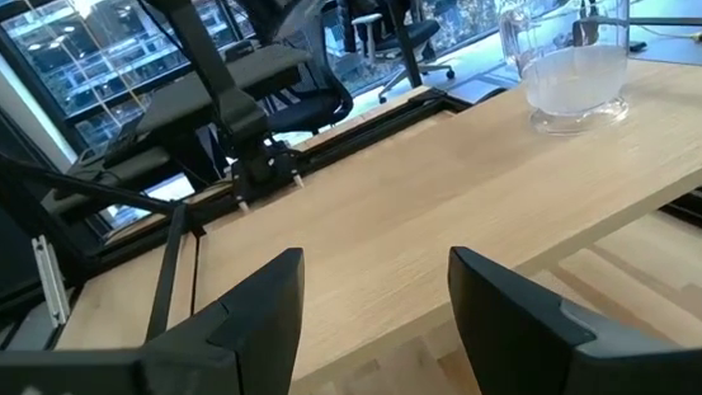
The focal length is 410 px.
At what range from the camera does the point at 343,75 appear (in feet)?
11.38

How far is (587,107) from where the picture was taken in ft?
0.93

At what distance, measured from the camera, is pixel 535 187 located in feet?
0.84

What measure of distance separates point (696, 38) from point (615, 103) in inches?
118.19

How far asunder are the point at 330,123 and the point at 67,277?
200.6 centimetres

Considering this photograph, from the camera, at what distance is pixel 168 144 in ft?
3.26

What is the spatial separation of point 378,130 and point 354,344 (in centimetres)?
61.5

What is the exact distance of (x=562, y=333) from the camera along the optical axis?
0.204 ft

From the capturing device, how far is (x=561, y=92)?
0.28 metres

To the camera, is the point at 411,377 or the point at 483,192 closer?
the point at 483,192

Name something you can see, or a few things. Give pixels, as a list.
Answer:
- glass cup [570,52]

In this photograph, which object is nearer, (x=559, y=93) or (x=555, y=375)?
(x=555, y=375)

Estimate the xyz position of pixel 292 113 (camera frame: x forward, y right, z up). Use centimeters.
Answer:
(263.5, -37.5, 54.0)

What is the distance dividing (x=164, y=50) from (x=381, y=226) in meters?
3.38

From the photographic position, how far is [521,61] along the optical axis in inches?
11.43

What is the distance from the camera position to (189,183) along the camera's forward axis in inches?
41.93

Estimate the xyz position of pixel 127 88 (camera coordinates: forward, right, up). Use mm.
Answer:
(3130, -1734, 848)

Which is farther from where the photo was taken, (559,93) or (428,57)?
(428,57)
